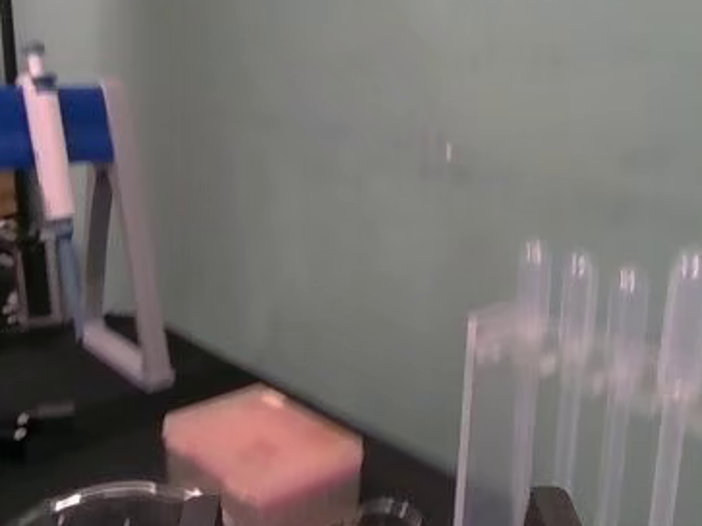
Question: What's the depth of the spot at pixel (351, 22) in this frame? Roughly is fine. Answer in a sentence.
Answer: By my estimate, the spot at pixel (351, 22) is 95 centimeters from the camera.

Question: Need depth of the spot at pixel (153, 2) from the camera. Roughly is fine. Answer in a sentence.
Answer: The image puts the spot at pixel (153, 2) at a depth of 129 centimeters.

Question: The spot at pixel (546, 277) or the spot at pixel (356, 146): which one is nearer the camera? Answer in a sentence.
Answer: For the spot at pixel (546, 277) versus the spot at pixel (356, 146), closer to the camera is the spot at pixel (546, 277).

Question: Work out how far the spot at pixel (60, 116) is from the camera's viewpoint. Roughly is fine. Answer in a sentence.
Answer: The estimated depth of the spot at pixel (60, 116) from the camera is 65 centimeters.

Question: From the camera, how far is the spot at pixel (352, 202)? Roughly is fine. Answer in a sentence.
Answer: Along the camera's viewing axis, the spot at pixel (352, 202) is 100 centimeters out.

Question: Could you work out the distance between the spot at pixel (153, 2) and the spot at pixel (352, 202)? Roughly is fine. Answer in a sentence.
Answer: The spot at pixel (153, 2) and the spot at pixel (352, 202) are 58 centimeters apart.

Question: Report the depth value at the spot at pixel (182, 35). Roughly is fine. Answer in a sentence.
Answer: The scene depth at the spot at pixel (182, 35) is 124 centimeters.

